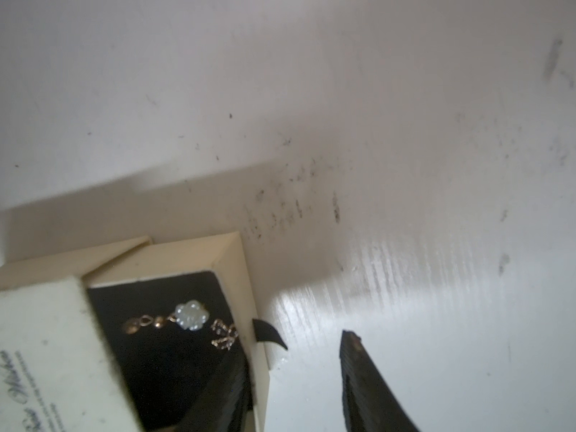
> At what distance from the camera does the spot at pixel (490, 79) appear? Answer in centimetres. Tell me briefly.
The camera sees the spot at pixel (490, 79) at a depth of 9.3 centimeters.
> At what distance from the camera does the spot at pixel (366, 370) appear? Answer in centimetres. Tell me briefly.
The camera sees the spot at pixel (366, 370) at a depth of 7.5 centimeters.
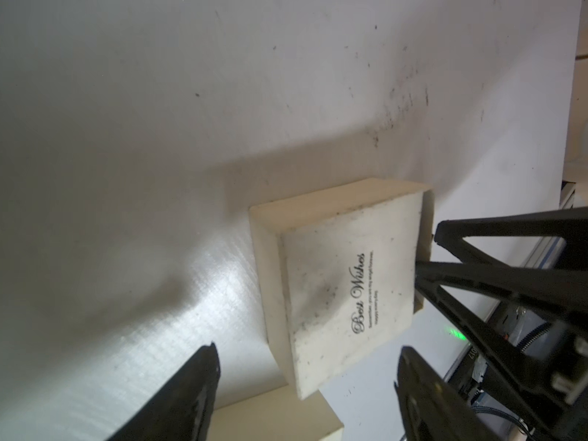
> At what distance from the camera does the spot at pixel (538, 135) appear? Answer in centimetres. Tell me briefly.
The camera sees the spot at pixel (538, 135) at a depth of 24.9 centimeters.
> At what distance from the camera does the spot at pixel (380, 157) appear? Answer in centimetres. Tell me briefly.
The camera sees the spot at pixel (380, 157) at a depth of 14.2 centimeters.
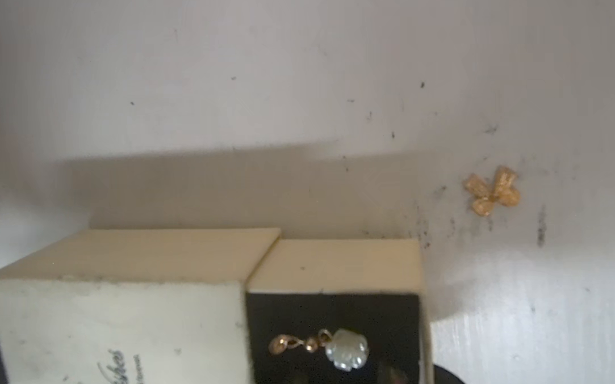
> At what distance from the camera does the spot at pixel (190, 51) appear? Answer in centimetres. Tell me briefly.
The camera sees the spot at pixel (190, 51) at a depth of 12.5 centimeters.
> At what distance from the camera does the spot at pixel (183, 169) appear? Answer in centimetres. Tell me briefly.
The camera sees the spot at pixel (183, 169) at a depth of 13.4 centimeters.
